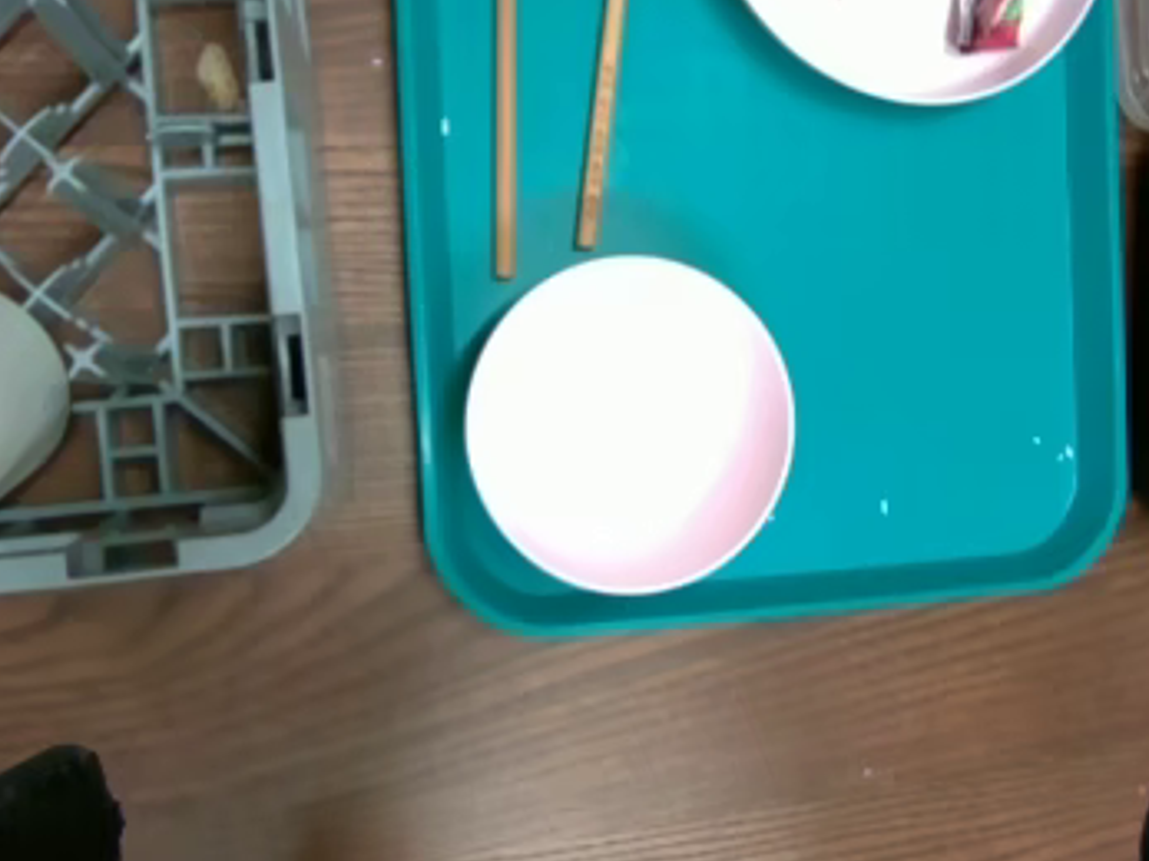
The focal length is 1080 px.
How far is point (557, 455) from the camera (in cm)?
40.5
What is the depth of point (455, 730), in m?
0.421
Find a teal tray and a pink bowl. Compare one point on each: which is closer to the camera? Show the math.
Teal tray: pixel (905, 226), depth ≈ 45.6 cm
Pink bowl: pixel (634, 425), depth ≈ 41.3 cm
Compare the depths: 41.3 < 45.6
Closer to the camera: pink bowl
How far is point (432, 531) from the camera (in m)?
0.400
